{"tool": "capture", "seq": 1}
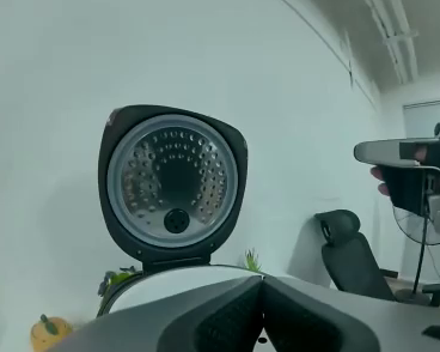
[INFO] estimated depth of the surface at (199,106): 20.3 inches
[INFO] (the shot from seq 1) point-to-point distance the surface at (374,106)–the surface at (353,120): 39.5 inches
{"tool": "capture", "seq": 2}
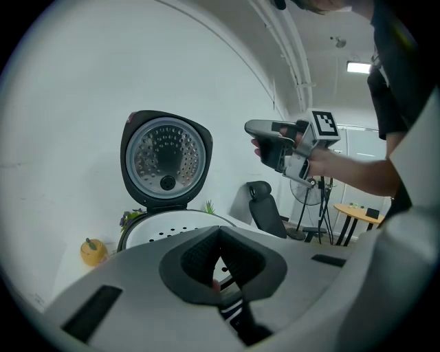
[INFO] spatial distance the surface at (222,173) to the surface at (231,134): 11.0 inches
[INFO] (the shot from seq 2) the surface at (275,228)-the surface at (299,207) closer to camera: the surface at (275,228)
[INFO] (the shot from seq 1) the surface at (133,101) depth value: 16.8 inches
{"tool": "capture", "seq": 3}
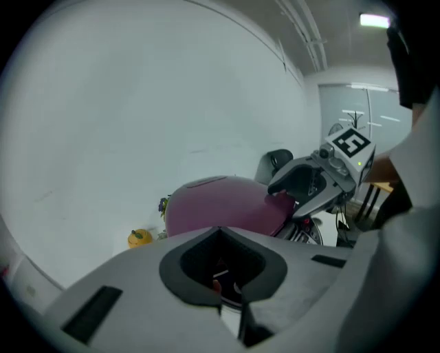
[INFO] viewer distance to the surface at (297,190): 7.9 inches
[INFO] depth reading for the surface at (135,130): 11.8 inches
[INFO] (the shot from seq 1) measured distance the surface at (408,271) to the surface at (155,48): 124.6 inches
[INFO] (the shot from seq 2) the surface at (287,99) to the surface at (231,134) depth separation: 49.8 inches
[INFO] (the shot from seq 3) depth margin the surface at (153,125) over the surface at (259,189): 5.7 inches
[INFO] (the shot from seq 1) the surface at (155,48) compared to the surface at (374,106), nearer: the surface at (155,48)
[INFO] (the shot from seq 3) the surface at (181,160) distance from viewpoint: 17.2 inches
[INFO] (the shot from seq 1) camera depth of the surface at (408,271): 53.5 inches
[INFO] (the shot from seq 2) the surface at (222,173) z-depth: 26.0 inches
